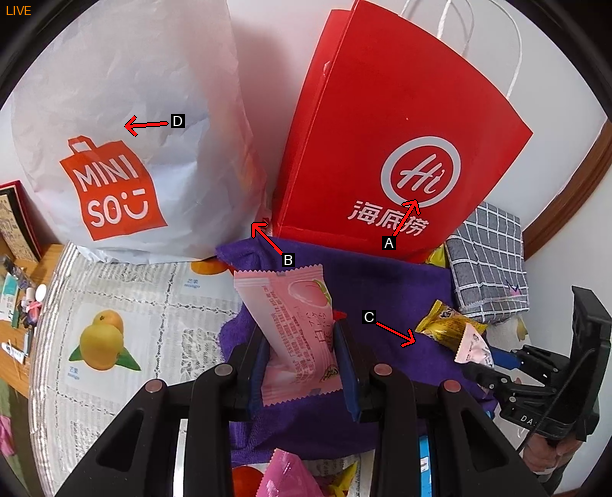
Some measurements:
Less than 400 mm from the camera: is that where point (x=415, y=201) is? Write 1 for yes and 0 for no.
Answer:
1
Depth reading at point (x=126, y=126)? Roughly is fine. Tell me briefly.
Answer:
The picture puts point (x=126, y=126) at a depth of 89 mm.
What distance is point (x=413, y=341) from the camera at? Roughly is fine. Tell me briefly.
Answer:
Point (x=413, y=341) sits 259 mm from the camera.
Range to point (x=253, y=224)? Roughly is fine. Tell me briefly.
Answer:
The depth of point (x=253, y=224) is 253 mm.
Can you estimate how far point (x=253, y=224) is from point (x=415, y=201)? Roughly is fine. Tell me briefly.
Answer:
Point (x=415, y=201) and point (x=253, y=224) are 174 mm apart.
